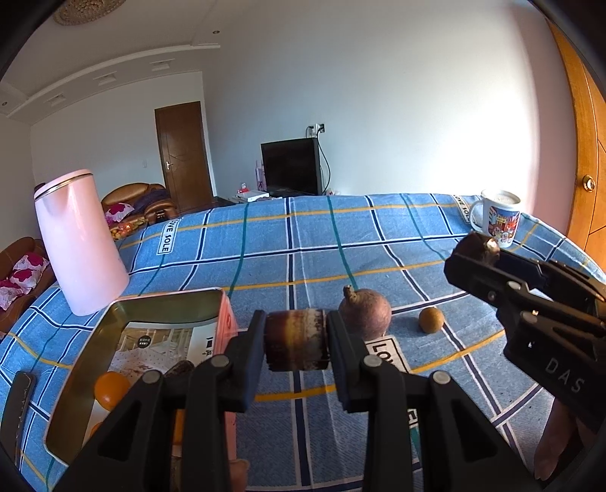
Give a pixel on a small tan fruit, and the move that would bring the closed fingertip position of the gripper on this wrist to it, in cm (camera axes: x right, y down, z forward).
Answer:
(431, 320), offset (12.7, 2.3, 5.5)

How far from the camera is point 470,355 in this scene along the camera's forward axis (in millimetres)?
155

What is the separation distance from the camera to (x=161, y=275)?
336 millimetres

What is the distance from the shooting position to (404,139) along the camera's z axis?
1087mm

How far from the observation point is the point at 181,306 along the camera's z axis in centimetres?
22.2

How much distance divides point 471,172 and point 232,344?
4.176 feet

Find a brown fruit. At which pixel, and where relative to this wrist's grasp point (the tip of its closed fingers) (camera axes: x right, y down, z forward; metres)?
(296, 340), offset (0.000, 0.004, -0.026)

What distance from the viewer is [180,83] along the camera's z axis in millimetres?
2922

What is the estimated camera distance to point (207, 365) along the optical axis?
0.074m

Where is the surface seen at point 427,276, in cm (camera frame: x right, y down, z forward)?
(17.7, 2.3, 27.6)

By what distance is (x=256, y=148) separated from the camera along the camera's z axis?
2.436 metres

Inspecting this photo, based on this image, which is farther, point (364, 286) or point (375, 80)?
point (375, 80)

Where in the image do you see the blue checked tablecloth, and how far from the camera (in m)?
(341, 242), 0.369 m

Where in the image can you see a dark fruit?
[178,369]

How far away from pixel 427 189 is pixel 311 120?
3.485 feet

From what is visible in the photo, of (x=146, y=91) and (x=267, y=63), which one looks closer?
(x=267, y=63)

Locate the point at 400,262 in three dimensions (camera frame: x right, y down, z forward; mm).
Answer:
(151, 5, 312)

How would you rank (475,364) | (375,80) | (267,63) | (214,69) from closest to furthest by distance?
(475,364) → (375,80) → (267,63) → (214,69)

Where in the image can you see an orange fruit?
(112,387)

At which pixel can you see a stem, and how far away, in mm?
[348,292], 189 mm

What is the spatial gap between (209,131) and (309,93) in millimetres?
2846

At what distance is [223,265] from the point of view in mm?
348

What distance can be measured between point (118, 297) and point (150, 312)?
0.146m
